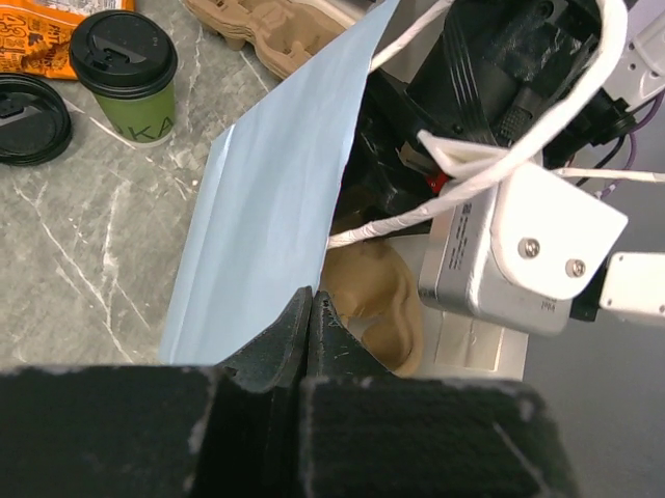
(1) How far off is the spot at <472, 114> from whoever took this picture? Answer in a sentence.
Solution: The camera is 15.6 centimeters from the spot at <472, 114>.
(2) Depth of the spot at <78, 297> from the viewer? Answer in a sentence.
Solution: It's 38.9 centimeters away.
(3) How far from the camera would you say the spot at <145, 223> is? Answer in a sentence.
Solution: It's roughly 42.7 centimeters from the lens.
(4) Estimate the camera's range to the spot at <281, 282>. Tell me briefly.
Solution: About 17.0 centimeters from the camera.
